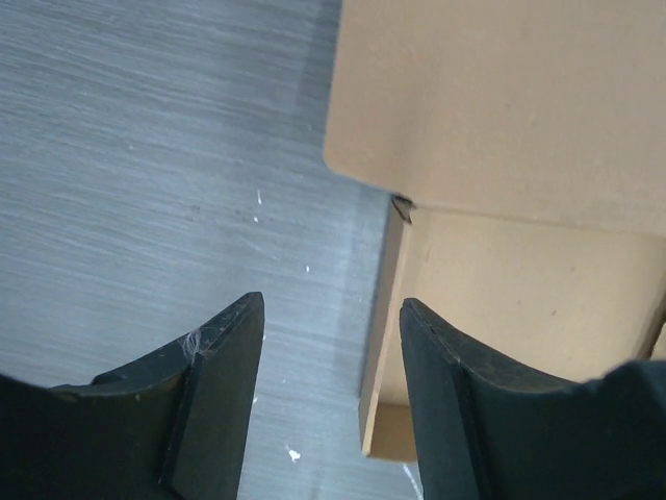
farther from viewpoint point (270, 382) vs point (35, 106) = point (270, 382)
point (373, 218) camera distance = 30.8 cm
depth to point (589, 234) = 30.2 cm
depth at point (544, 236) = 30.4 cm
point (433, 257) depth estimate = 31.5 cm
